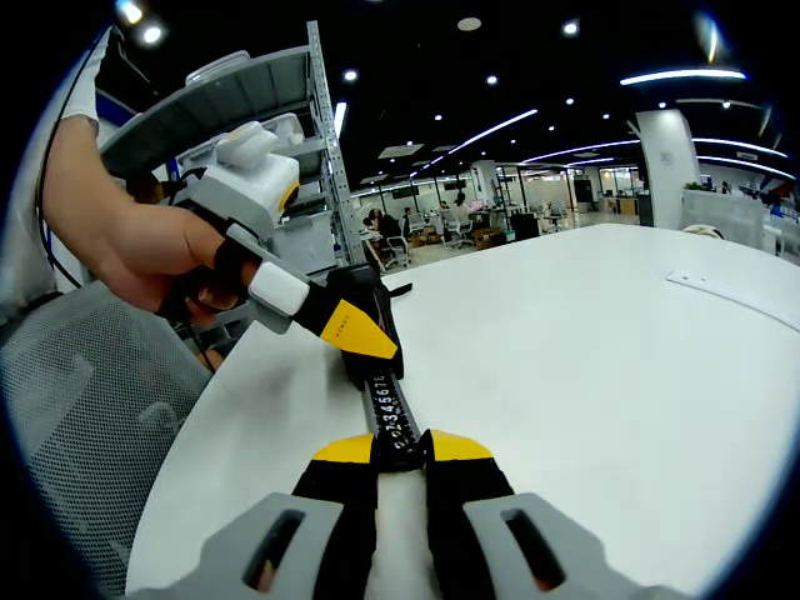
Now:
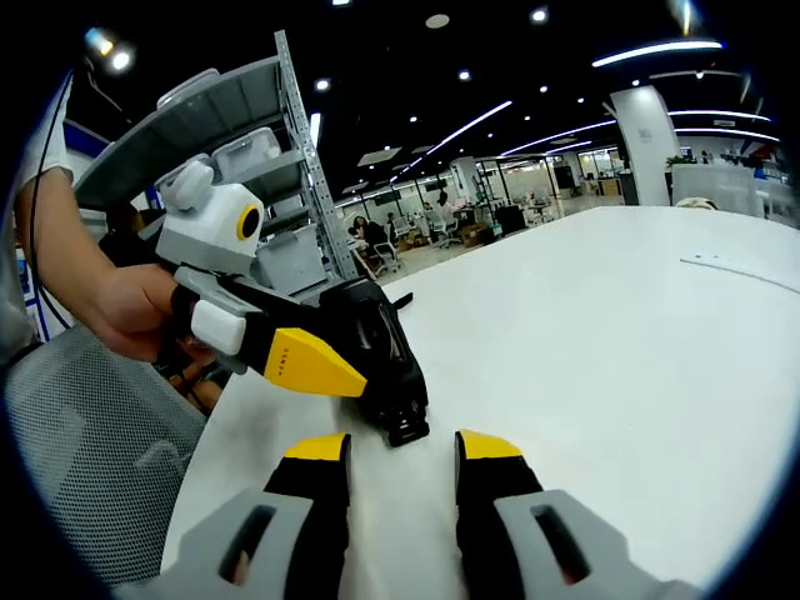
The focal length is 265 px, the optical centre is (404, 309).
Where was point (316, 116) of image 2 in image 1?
[342, 106]
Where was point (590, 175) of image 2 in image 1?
[609, 192]
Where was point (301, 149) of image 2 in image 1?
[324, 138]
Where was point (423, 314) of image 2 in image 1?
[419, 305]
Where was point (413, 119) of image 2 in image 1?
[437, 117]
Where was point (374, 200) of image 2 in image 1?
[392, 193]
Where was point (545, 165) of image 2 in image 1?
[565, 177]
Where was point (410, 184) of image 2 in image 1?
[429, 181]
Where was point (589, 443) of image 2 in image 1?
[530, 417]
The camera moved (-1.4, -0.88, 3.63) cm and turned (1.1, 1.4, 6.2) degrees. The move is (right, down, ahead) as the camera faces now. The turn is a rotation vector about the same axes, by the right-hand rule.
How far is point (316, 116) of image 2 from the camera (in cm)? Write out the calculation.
Match in image 1: (342, 106)
Lens distortion: too large to triangulate
Depth by eye ≈ 257.8 cm
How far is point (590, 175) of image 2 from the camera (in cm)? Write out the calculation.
Match in image 1: (609, 192)
Lens distortion: too large to triangulate
Depth by eye ≈ 453.4 cm
